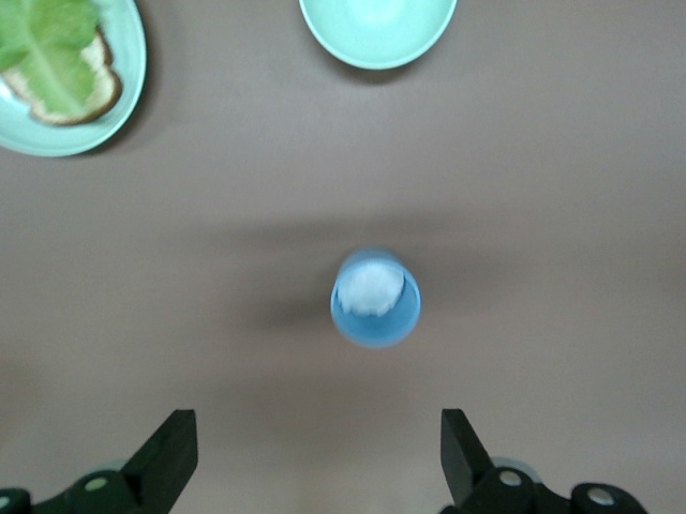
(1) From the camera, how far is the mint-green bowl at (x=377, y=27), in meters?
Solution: 0.386 m
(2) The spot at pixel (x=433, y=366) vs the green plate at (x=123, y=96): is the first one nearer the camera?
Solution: no
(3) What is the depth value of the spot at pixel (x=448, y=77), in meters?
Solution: 0.411 m
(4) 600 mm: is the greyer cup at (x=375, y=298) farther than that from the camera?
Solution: no
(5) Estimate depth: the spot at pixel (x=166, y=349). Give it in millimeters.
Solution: 481 mm
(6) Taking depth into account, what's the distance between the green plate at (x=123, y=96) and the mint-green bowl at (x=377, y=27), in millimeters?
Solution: 253 mm
